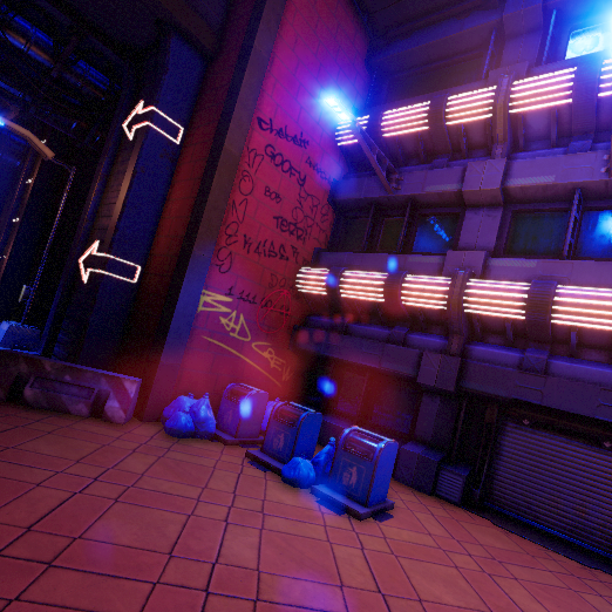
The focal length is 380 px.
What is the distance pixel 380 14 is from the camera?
38.1 feet

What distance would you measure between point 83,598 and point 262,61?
10236mm

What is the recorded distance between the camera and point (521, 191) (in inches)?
329

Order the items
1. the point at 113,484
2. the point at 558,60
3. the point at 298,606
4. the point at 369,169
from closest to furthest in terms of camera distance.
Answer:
the point at 298,606
the point at 113,484
the point at 558,60
the point at 369,169

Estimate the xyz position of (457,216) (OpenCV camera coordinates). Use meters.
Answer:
(4.02, -2.33, 9.77)

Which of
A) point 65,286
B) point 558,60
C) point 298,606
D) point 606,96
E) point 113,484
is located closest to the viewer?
point 298,606

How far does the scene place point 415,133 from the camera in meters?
10.2

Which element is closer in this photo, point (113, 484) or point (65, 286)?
point (113, 484)

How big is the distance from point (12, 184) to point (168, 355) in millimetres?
20222

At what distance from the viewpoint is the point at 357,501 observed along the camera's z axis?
5.90 m

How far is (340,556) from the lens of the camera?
434 centimetres

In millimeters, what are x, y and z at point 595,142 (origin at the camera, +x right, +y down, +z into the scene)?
(6258, -3509, 7921)

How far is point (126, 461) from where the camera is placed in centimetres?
573

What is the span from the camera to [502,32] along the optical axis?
9.95 metres

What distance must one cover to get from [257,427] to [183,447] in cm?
185

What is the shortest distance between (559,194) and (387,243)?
14.3 feet

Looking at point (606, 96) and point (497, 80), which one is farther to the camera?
point (497, 80)

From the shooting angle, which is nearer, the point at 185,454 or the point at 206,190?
the point at 185,454

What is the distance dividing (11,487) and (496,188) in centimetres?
986

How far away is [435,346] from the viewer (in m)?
8.77

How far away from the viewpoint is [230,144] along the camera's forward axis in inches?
349

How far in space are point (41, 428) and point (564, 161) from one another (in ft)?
36.4

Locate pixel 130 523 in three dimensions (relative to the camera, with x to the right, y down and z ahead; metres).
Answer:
(-1.89, 2.37, 4.07)
